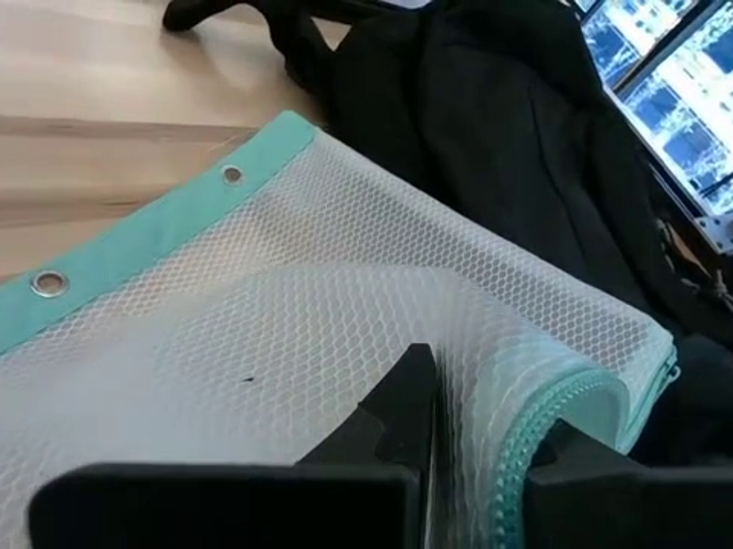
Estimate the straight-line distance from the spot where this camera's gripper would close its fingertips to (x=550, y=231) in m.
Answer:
0.25

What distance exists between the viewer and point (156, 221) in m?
0.26

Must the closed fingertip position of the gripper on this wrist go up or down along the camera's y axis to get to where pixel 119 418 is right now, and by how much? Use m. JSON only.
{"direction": "down", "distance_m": 0.036}

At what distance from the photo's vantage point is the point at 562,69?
1.313 feet

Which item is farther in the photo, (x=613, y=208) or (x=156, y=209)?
(x=613, y=208)

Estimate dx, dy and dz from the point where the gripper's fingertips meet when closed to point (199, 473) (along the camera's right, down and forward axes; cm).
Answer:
(-2.4, -0.6, -7.4)

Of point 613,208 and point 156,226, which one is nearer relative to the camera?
point 156,226

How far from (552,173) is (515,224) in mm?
79

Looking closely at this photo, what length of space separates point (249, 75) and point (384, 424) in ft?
1.23

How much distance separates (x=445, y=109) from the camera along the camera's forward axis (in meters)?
0.32

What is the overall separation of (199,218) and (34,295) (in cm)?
8.3

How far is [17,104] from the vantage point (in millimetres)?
265

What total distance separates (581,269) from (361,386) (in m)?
0.22

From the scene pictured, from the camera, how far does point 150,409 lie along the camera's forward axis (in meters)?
0.19

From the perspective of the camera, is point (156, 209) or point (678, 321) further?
point (678, 321)

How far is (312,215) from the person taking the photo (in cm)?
26.1

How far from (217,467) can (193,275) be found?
22.4cm

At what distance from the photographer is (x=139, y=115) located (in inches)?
12.04

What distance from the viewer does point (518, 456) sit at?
2.29 inches

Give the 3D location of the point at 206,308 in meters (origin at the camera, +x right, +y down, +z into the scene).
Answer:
(-0.073, 0.016, 0.227)

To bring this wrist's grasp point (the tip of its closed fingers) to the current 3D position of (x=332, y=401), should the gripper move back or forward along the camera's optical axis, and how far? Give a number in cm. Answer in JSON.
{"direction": "forward", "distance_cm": 7.2}

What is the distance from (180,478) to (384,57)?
0.34 meters

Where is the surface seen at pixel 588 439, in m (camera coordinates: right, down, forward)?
(0.028, 0.021, 0.062)

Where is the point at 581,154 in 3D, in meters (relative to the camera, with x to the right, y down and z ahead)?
(0.178, -0.099, 0.406)

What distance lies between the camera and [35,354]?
20.7 centimetres
